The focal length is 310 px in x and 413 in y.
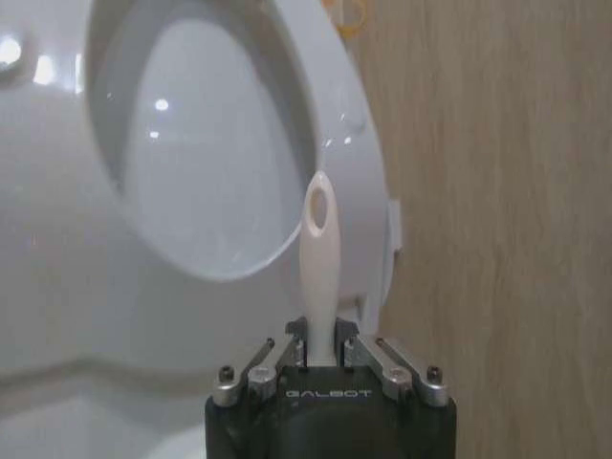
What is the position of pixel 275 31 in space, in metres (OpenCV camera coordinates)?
(-0.033, -0.173, 0.350)

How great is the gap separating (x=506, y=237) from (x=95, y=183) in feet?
1.777

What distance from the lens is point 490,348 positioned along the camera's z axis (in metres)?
0.507

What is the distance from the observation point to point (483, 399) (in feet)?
1.689

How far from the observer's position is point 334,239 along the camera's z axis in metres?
0.172

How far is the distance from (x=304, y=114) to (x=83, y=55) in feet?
0.642

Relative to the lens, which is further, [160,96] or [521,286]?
[521,286]

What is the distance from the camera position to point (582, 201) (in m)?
0.405

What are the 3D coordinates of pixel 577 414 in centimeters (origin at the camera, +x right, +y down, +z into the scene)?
(36.7, 18.1, 40.9)

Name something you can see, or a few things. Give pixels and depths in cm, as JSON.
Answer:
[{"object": "toilet brush", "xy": [320, 258], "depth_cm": 17.1}]

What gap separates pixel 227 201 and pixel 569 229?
1.496 feet

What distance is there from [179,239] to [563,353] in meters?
0.510

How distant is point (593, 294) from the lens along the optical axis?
396 millimetres

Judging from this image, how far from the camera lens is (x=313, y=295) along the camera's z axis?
17.2cm

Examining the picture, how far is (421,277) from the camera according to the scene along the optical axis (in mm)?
623

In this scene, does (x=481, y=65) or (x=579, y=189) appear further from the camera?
(x=481, y=65)

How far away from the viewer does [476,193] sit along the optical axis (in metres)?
0.527
